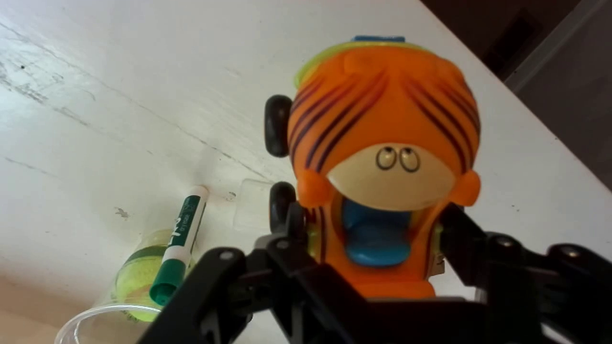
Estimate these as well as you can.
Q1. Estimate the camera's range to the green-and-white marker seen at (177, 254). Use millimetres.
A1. Roughly 228 mm

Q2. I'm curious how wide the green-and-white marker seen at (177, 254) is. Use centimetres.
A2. Roughly 1.6 cm

